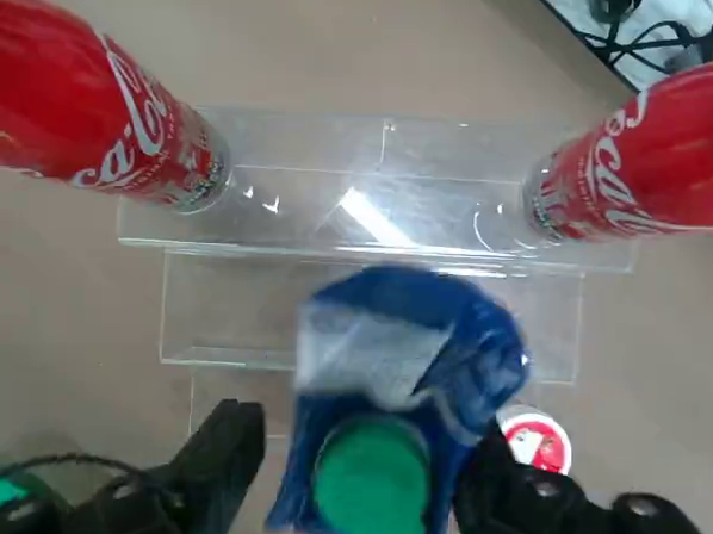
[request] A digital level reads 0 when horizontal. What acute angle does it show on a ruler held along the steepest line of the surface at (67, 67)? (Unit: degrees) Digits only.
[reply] 61
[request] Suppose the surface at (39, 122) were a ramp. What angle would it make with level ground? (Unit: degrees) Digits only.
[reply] 64
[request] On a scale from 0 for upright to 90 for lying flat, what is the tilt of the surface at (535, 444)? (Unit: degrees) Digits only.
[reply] 89
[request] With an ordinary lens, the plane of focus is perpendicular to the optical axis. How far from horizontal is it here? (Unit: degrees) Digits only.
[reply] 3
